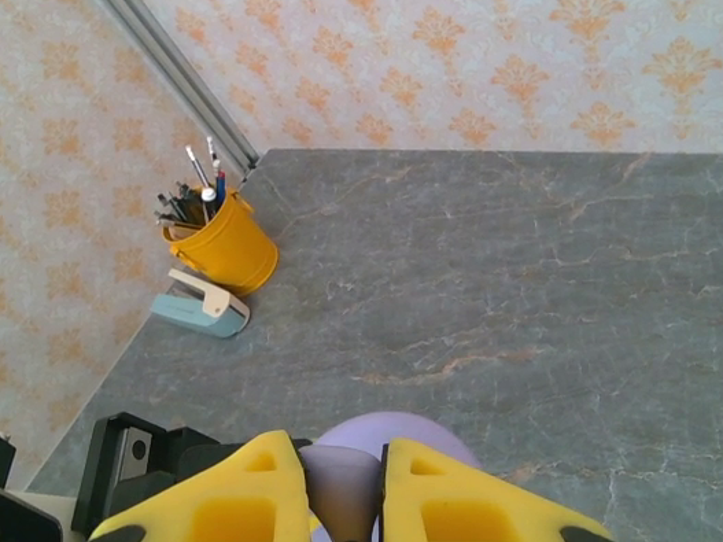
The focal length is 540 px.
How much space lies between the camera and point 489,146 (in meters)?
0.639

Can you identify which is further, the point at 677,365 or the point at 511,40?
the point at 511,40

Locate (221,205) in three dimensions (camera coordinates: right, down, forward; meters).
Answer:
(-0.160, -0.075, 0.607)

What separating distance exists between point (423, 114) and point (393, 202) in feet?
0.366

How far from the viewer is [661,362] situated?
1.362ft

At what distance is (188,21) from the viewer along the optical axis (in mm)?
710

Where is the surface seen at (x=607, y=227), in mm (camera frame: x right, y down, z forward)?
(232, -42, 509)

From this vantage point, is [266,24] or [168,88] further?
[168,88]

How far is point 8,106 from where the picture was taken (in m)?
0.635

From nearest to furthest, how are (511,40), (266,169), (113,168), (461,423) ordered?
(461,423)
(511,40)
(113,168)
(266,169)

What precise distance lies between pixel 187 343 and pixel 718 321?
22.05 inches

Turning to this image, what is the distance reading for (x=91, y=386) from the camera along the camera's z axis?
0.770 m

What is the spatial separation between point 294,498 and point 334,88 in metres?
0.670

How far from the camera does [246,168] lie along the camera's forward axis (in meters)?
0.910

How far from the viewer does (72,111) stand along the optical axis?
0.693 meters

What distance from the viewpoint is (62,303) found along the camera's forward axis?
72.1 cm

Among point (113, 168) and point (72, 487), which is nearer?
point (72, 487)

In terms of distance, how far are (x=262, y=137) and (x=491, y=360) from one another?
559mm

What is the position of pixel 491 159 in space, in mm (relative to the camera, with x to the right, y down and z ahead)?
(153, -131, 632)

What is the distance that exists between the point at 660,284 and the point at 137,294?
2.266ft

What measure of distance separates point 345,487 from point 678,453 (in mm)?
372

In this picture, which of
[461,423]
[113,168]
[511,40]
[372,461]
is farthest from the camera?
[113,168]

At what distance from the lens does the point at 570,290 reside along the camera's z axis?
0.486 meters
